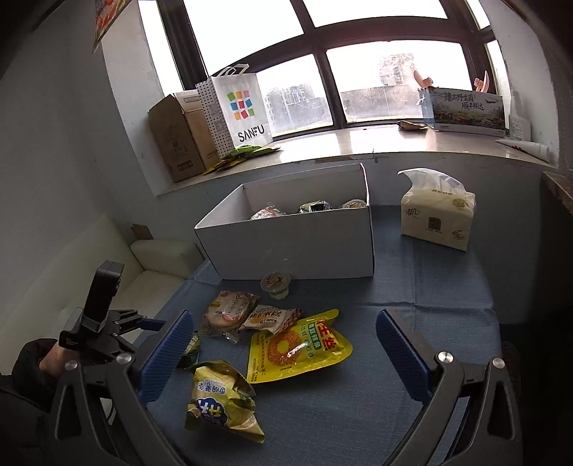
How much distance separates the camera from the spot at pixel (398, 252) in inches? Answer in a sentence. The camera is 13.4 in from the spot at pixel (398, 252).
I want the one farther from the camera, the white paper bag near (235, 108) or the tissue pack near (437, 217). Answer in a sentence. It's the white paper bag.
What's the camera depth reading for the chip bag near (222, 402) in inches? Answer in a sentence. I'd say 6.7 in.
Is the spot at pixel (294, 225) more remote from the camera than the yellow pouch near (297, 345)? yep
Could you estimate how much farther the spot at pixel (280, 135) is from the camera than the spot at pixel (413, 411) in inches? Tell me briefly. Estimated 36.0 in.
Depth estimate for the spot at pixel (314, 108), please. [inches] Tell me briefly. Roughly 35.7 in from the viewpoint.
